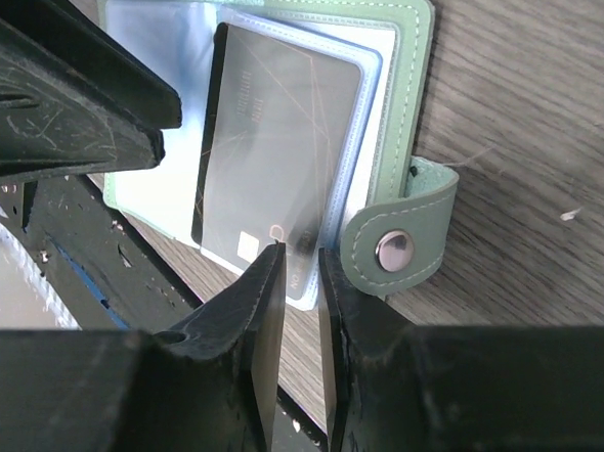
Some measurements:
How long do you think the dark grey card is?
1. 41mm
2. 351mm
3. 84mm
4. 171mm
3
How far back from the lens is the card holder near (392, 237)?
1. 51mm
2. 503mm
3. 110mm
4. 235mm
3
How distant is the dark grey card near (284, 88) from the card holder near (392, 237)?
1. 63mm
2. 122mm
1
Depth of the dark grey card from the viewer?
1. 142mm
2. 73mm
1
